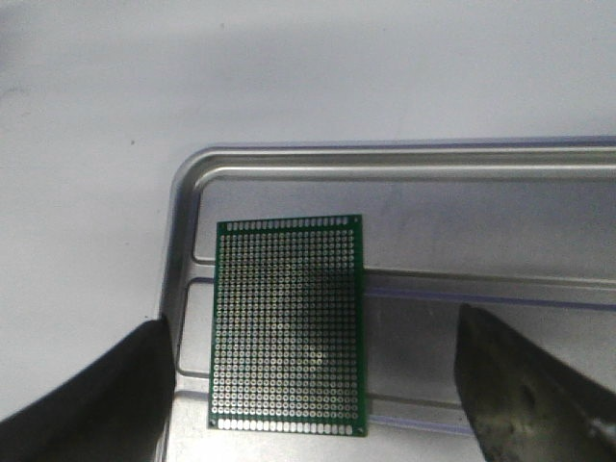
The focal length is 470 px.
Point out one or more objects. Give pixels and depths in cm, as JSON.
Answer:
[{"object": "flat grey metal tray", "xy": [384, 160], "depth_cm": 18.8}]

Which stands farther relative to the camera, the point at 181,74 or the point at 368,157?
the point at 181,74

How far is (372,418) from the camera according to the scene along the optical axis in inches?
6.70

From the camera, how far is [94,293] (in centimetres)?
21.1

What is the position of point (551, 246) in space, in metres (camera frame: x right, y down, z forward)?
(0.088, 0.010, 0.170)

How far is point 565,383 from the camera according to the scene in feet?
0.260

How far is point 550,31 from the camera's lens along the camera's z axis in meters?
0.191

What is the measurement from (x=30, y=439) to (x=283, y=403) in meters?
0.119

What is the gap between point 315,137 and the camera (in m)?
0.203

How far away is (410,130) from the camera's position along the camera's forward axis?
19.4 centimetres

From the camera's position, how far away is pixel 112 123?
230 millimetres

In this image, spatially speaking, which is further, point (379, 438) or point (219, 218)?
point (219, 218)

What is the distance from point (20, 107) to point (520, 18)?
24.0 cm

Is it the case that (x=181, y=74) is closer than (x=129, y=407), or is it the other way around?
(x=129, y=407)

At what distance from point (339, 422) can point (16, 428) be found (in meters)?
0.122

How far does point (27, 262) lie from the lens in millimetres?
223

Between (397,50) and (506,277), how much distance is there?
4.11 inches

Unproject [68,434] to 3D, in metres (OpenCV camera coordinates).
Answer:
(-0.035, 0.031, 0.070)
